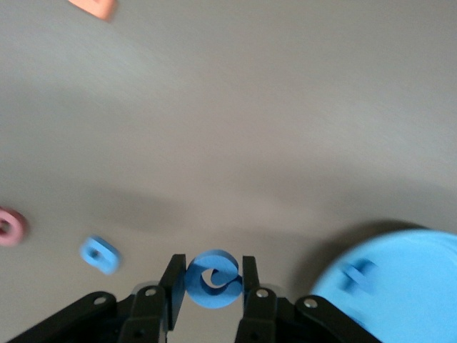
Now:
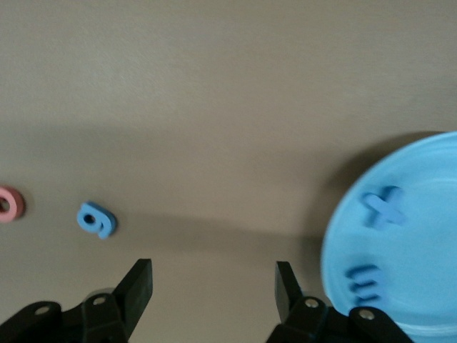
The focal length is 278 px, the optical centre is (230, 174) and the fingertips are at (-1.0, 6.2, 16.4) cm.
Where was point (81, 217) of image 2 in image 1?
[87, 251]
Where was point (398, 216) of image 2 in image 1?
[369, 285]
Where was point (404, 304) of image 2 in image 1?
out of view
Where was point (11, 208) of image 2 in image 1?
[15, 232]
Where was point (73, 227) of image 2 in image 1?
[77, 258]
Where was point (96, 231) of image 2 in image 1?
[101, 265]
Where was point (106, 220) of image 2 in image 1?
[113, 257]
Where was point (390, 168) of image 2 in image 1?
[370, 247]
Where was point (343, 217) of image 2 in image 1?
[324, 280]
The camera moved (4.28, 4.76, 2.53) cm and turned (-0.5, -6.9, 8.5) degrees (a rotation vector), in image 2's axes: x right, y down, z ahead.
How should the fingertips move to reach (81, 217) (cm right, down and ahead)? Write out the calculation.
Match in image 1: (87, 251)
Lens distortion: small
Corrected for the turn = (87, 251) rotated by (0.5, 6.9, -8.5) degrees = (139, 262)
Disparity in x = 139 - 81 = 58 px
Pixels from centre = 139 - 230 = -91 px
Depth = (focal length × move right - pixels from centre × move ahead) / disparity = (278 × 4.28 - (-91) × 2.53) / 58 = (1189.84 - (-230.23)) / 58 = 1420.07 / 58 = 24.5 cm
Right of the camera ≈ -13.3 cm
Down from the camera ≈ 3.8 cm
From the fingertips = (right, down, depth) - fingertips = (-13.3, 3.8, 24.5) - (-1.0, 6.2, 16.4) = (-12.3, -2.4, 8.1) cm
Between the fingers? no
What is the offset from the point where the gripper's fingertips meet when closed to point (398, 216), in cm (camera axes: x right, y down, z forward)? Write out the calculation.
Match in image 1: (369, 285)
Lens distortion: small
Corrected for the turn = (369, 285) rotated by (0.5, 6.9, -8.5) degrees = (429, 265)
Disparity in y = 265 - 216 = 49 px
Pixels from centre = 265 - 174 = 91 px
Depth = (focal length × move down - pixels from centre × move ahead) / disparity = (278 × 4.76 - 91 × 2.53) / 49 = (1323.28 - 230.23) / 49 = 1093.05 / 49 = 22.3 cm
Right of the camera = (x - centre x) × depth / focal length = (398 - 230) × 22.3 / 278 = 13.5 cm
Down from the camera = (y - centre y) × depth / focal length = (216 - 174) × 22.3 / 278 = 3.4 cm
From the fingertips = (right, down, depth) - fingertips = (13.5, 3.4, 22.3) - (-1.0, 6.2, 16.4) = (14.5, -2.8, 5.9) cm
Between the fingers? no
